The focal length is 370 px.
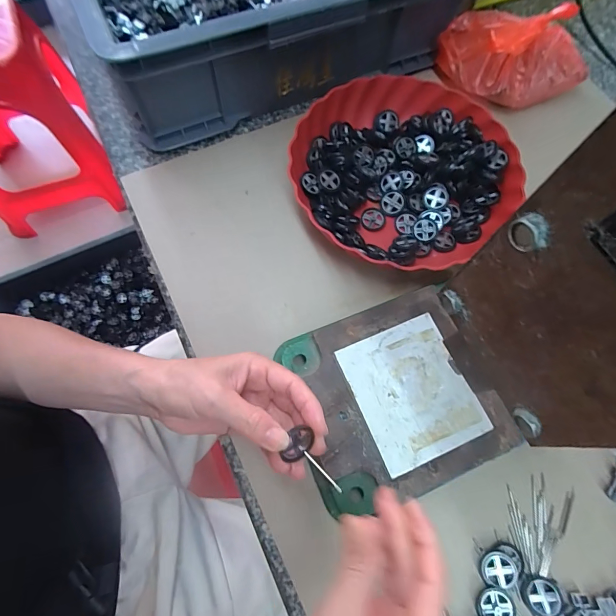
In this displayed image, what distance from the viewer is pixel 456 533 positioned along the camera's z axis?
1.012 feet

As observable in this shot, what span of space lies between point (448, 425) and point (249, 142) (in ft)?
1.26

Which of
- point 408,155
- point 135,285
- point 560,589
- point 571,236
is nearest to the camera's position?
point 571,236

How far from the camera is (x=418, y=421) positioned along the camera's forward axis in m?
0.29

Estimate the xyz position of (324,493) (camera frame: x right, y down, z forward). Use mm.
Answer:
(14, 155, 307)

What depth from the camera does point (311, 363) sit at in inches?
13.04

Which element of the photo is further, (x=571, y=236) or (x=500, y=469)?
(x=500, y=469)

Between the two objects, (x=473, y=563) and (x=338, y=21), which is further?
(x=338, y=21)

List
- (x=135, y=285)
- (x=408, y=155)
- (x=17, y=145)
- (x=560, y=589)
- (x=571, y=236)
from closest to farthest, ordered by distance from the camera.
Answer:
(x=571, y=236) < (x=560, y=589) < (x=408, y=155) < (x=135, y=285) < (x=17, y=145)

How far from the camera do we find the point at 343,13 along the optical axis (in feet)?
1.21

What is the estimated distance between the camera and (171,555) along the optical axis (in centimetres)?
40.5

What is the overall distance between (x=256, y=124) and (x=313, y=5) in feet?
0.46

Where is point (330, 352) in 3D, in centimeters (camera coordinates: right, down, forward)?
(1.9, 3.9, 32.0)

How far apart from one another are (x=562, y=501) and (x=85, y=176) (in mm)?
1291

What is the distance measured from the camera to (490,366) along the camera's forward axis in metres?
0.15

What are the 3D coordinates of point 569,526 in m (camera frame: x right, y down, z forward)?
(0.228, 0.191, 0.320)

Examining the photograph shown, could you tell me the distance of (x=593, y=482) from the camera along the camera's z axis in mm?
332

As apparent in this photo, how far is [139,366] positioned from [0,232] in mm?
1569

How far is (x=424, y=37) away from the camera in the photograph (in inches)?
17.93

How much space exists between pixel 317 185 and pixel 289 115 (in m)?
0.14

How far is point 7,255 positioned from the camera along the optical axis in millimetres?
1139

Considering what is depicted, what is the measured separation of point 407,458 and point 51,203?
4.121 feet

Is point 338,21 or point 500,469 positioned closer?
point 500,469
